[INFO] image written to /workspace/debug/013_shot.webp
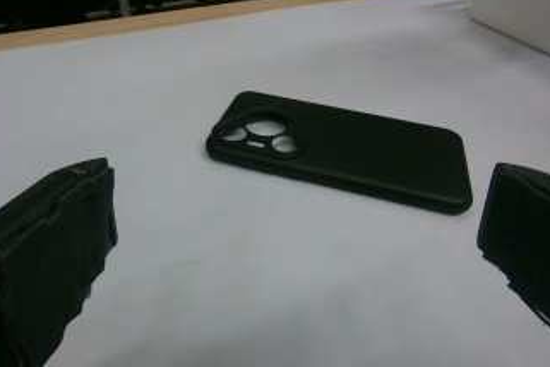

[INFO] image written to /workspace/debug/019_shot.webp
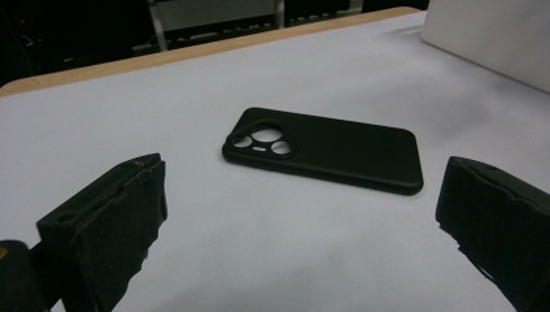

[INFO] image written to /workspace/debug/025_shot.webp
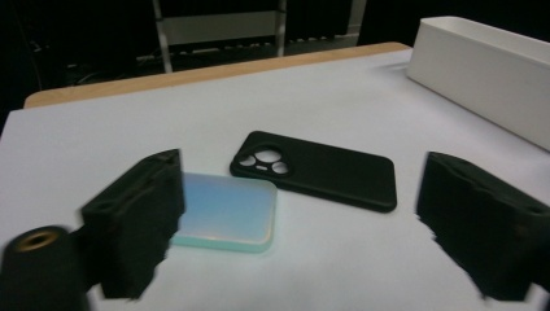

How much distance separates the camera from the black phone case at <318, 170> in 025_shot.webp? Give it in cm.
28 centimetres.

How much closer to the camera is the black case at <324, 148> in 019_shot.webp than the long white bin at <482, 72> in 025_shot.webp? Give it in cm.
15 centimetres.

